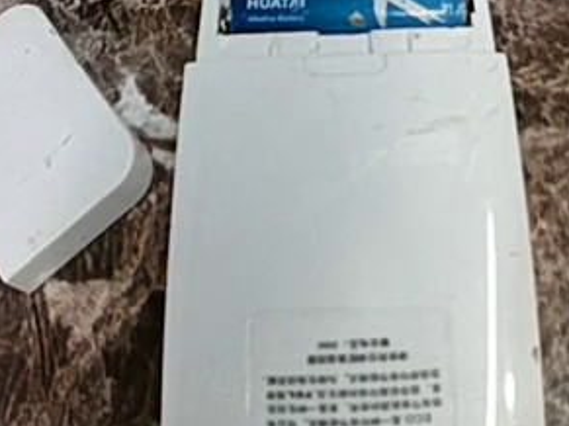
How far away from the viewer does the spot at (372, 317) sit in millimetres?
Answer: approx. 93 millimetres
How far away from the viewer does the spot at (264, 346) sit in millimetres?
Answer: approx. 94 millimetres
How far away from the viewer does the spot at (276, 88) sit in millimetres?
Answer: approx. 106 millimetres
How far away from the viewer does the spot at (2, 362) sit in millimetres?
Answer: approx. 122 millimetres
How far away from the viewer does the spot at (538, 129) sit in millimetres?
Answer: approx. 116 millimetres
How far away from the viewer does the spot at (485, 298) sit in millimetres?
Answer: approx. 92 millimetres
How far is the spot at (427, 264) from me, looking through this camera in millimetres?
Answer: approx. 95 millimetres
